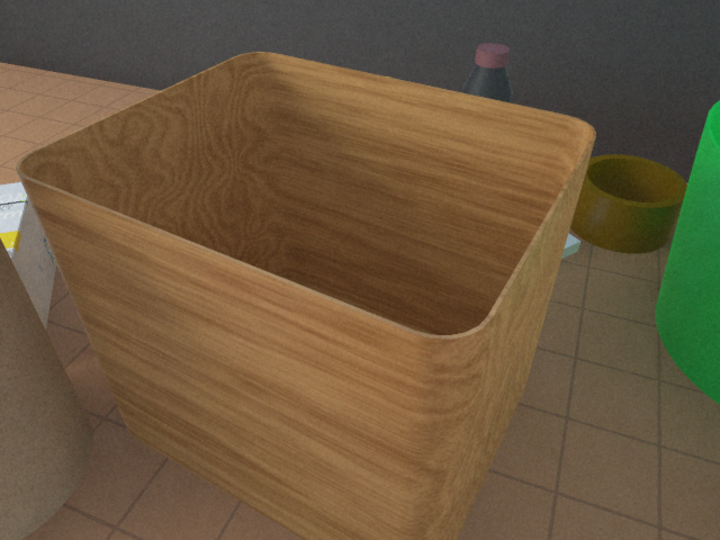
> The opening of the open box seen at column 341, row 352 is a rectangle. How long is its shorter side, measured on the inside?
17 cm
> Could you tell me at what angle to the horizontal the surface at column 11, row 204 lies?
0 degrees
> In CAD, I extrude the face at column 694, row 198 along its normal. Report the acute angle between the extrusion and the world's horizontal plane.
6 degrees
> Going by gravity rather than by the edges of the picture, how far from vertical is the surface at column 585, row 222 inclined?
0 degrees
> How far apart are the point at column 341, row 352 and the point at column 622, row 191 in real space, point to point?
46 cm
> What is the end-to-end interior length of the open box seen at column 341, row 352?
22 cm
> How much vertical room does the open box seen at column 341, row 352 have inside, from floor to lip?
18 cm
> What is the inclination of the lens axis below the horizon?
39 degrees
